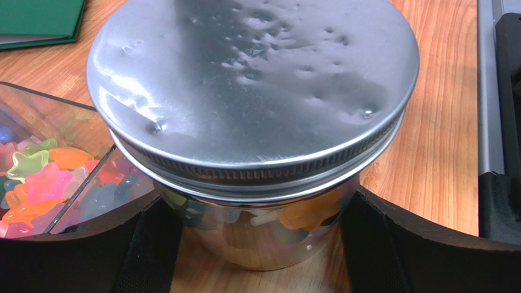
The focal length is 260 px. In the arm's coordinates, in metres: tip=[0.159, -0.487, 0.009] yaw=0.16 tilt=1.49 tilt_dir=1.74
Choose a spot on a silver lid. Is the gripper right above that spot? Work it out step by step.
Silver lid: at (250, 90)
Spot straight below the gripper: (262, 181)
Gap right in the image ≈ 0.002 m
Gap up in the image ≈ -0.028 m (measured parallel to the ground, though from here the point appears above the landing spot)
Image right, in the arm's axes = (cos(yaw), sin(yaw)) = (cos(0.16), sin(0.16)) = (0.987, 0.159)
Image up, in the arm's axes = (-sin(yaw), cos(yaw)) = (-0.159, 0.987)
Move = gap right × image right + gap up × image up = 0.002 × (0.987, 0.159) + (-0.028) × (-0.159, 0.987) = (0.006, -0.027) m
New position = tip + move = (0.159, -0.487) + (0.006, -0.027) = (0.165, -0.514) m
Distance to move = √(0.006² + (-0.027)²) = 0.028 m
Lined up (within 0.02 m)? 0.028 ≥ 0.02, so no
